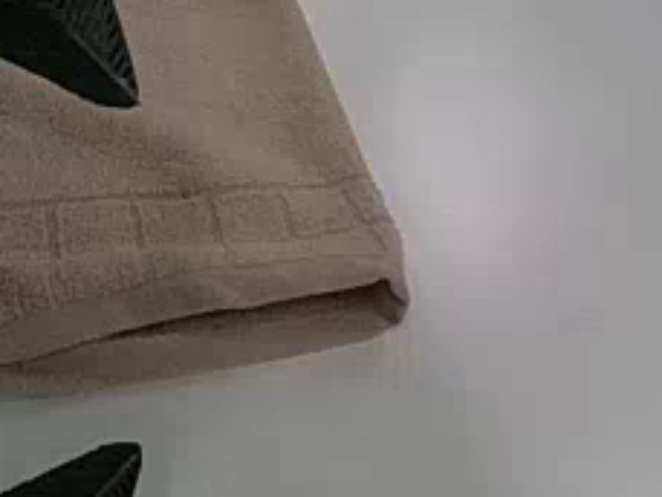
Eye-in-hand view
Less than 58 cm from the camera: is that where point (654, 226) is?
Yes.
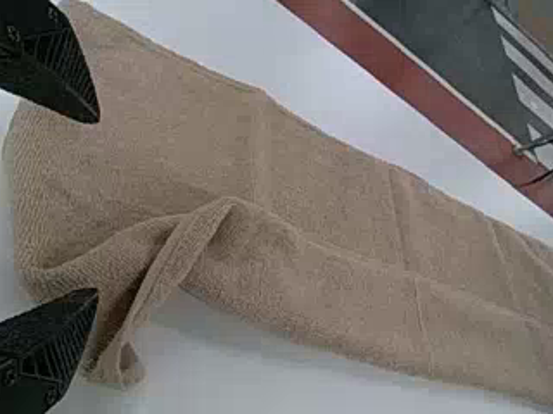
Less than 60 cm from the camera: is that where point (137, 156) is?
Yes.
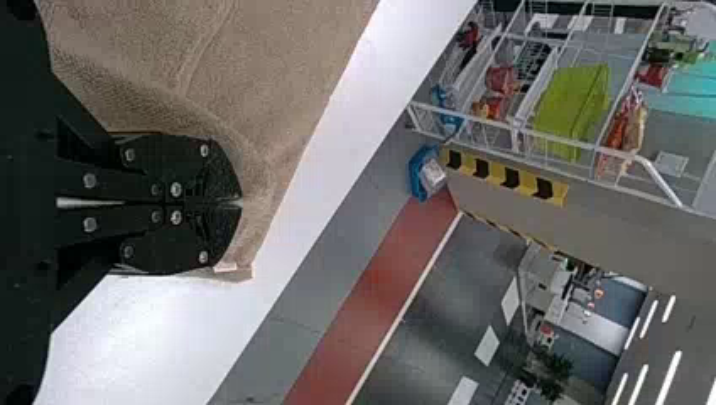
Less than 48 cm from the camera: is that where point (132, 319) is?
Yes.
